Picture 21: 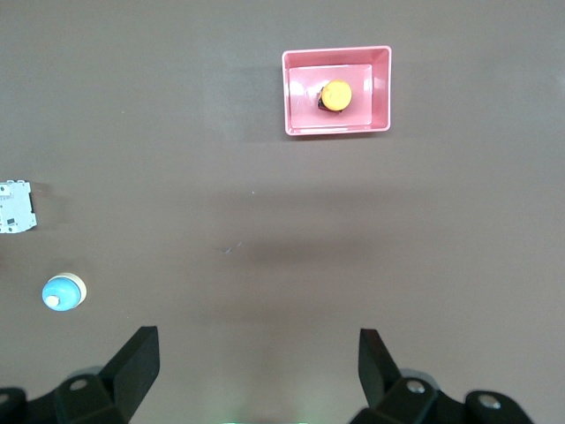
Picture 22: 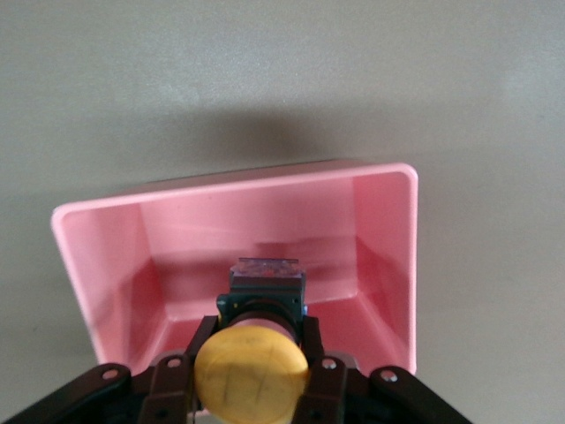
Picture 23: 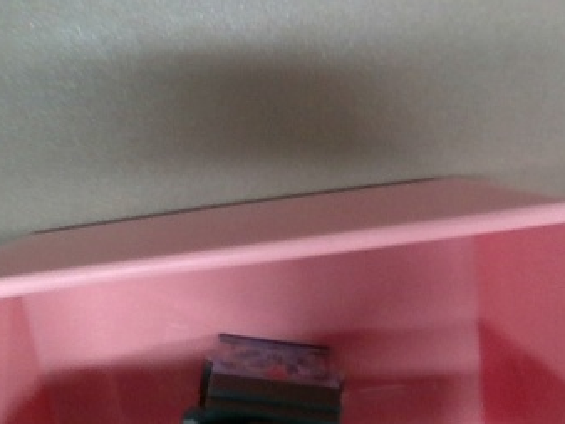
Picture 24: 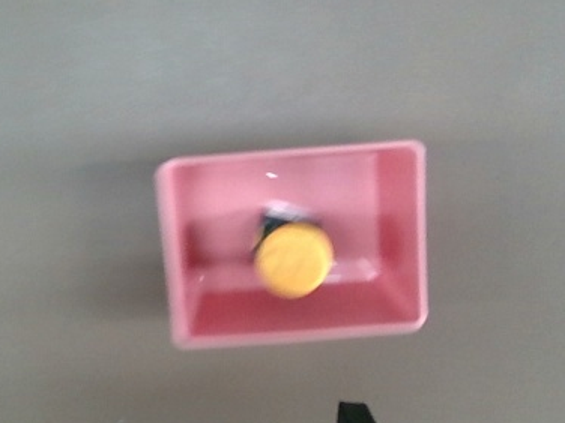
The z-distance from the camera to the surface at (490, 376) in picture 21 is 63.8 cm.
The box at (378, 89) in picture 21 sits 49.4 cm from the camera.
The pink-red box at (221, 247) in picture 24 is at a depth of 39.4 cm.
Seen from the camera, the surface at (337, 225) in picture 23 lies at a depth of 12.1 cm.
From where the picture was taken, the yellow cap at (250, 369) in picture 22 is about 11.3 cm away.
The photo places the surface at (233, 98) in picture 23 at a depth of 17.3 cm.
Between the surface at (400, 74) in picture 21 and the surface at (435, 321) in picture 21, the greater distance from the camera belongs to the surface at (435, 321) in picture 21.
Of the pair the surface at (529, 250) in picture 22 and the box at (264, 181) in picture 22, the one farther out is the surface at (529, 250) in picture 22.
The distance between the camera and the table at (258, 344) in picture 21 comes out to 62.4 cm.
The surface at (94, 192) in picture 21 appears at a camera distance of 55.9 cm.
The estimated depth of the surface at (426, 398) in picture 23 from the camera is 19.3 cm.
